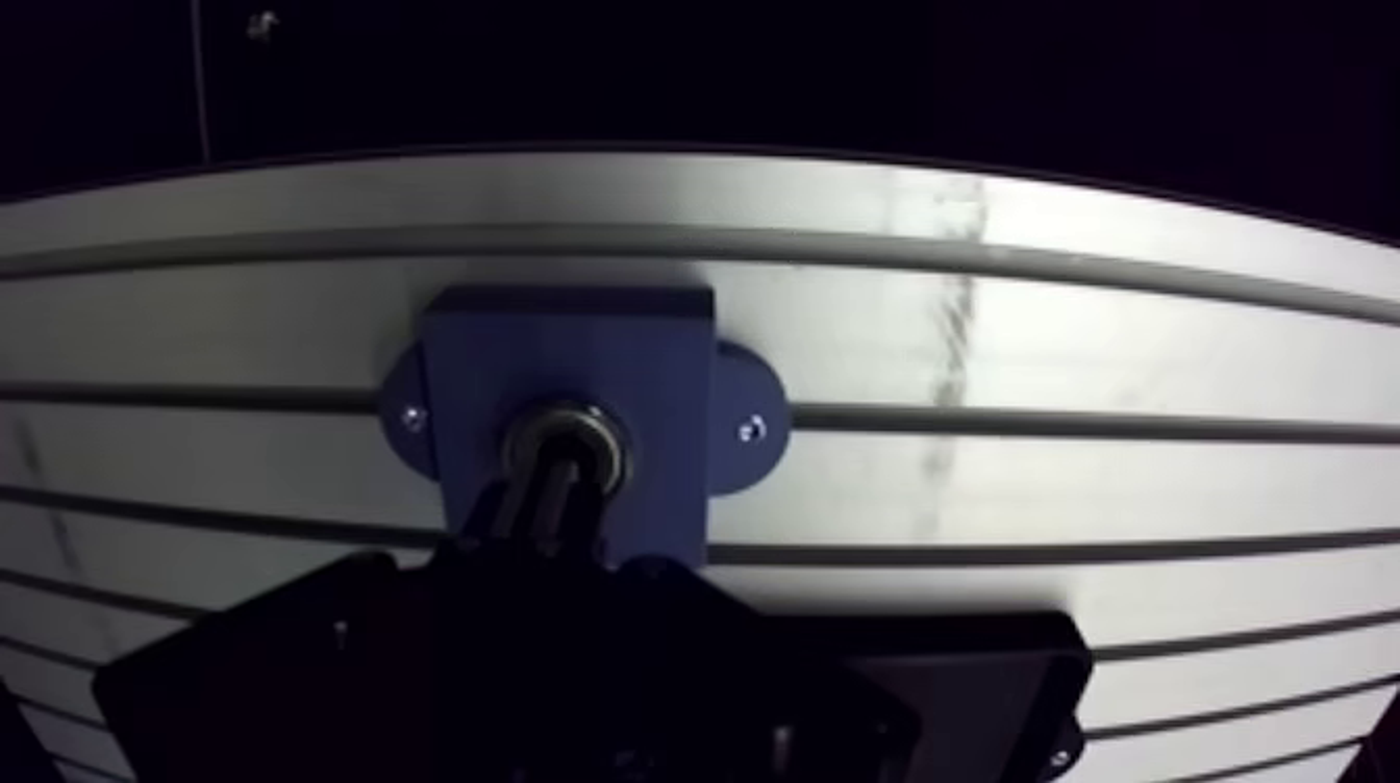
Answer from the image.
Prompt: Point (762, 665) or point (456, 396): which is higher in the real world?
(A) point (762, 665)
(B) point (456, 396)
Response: (A) point (762, 665)

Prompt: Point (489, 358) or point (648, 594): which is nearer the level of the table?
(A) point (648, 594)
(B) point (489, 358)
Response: (B) point (489, 358)

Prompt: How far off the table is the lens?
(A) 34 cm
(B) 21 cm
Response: (B) 21 cm

